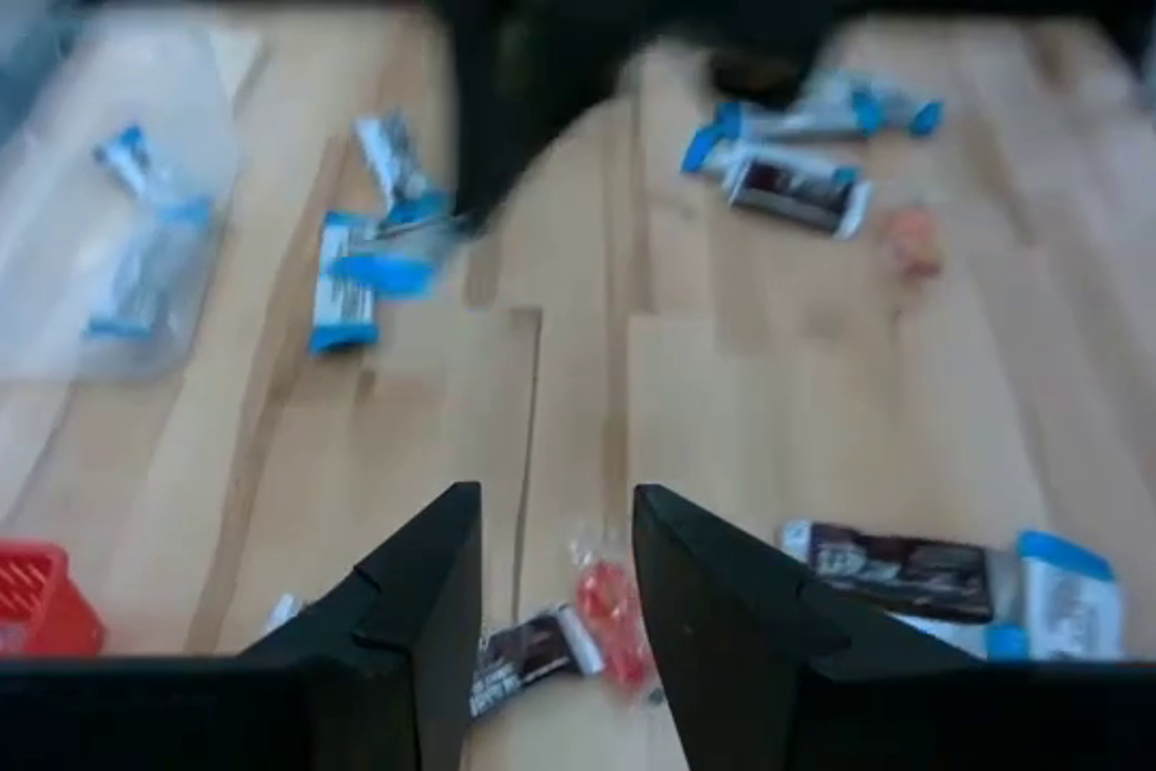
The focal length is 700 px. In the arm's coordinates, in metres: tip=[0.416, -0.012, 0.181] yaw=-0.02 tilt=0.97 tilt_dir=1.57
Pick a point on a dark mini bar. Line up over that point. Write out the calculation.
Dark mini bar: pixel (529, 641)
Where the gripper would land: (539, 724)
Offset right in the picture ≈ -0.004 m
Offset up in the picture ≈ 0.027 m
Picture right, in the arm's axes = (cos(yaw), sin(yaw)) = (cos(-0.02), sin(-0.02)) = (1.000, -0.020)
Picture up, in the arm's axes = (-sin(yaw), cos(yaw)) = (0.020, 1.000)
Move = offset right × picture right + offset up × picture up = -0.004 × (1.000, -0.020) + 0.027 × (0.020, 1.000) = (-0.003, 0.027) m
New position = tip + move = (0.416, -0.012) + (-0.003, 0.027) = (0.413, 0.015) m
Length of the move = √((-0.003)² + 0.027²) = 0.027 m
Lined up before moving (within 0.02 m)? 0.027 ≥ 0.02, so no
